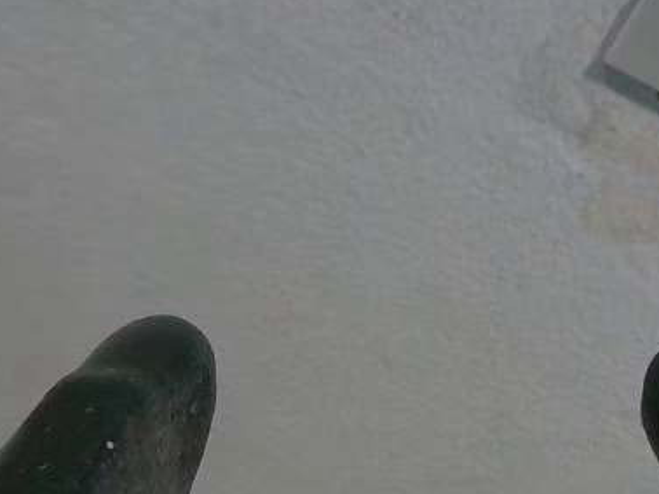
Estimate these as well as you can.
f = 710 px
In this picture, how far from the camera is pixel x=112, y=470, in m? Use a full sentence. The camera sees pixel x=112, y=470 at a depth of 0.066m.
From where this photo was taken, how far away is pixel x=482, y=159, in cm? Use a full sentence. From the viewpoint of this photo, pixel x=482, y=159 is 27.6cm away.
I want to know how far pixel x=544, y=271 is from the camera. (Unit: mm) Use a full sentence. From the lens, pixel x=544, y=271 is about 299mm away.
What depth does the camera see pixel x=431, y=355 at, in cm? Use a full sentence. The distance between the lens and pixel x=431, y=355 is 32.7cm.
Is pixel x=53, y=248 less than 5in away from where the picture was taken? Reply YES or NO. NO
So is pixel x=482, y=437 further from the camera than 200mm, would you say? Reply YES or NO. YES
